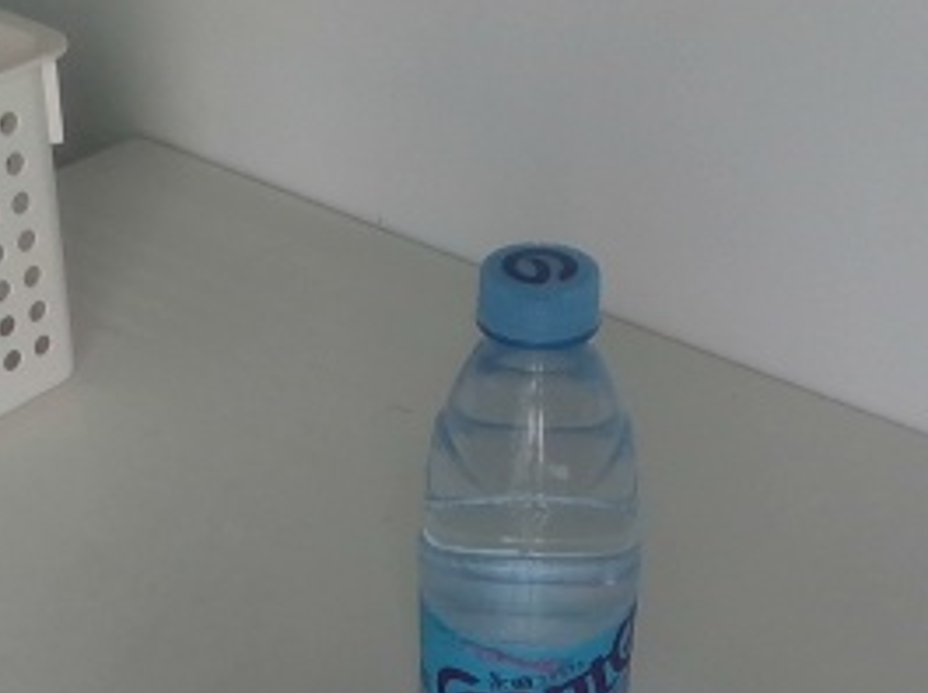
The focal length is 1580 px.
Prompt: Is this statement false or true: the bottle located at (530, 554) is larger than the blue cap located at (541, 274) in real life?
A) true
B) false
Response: A

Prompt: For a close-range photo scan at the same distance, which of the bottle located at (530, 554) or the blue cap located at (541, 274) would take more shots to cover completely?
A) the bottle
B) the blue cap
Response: A

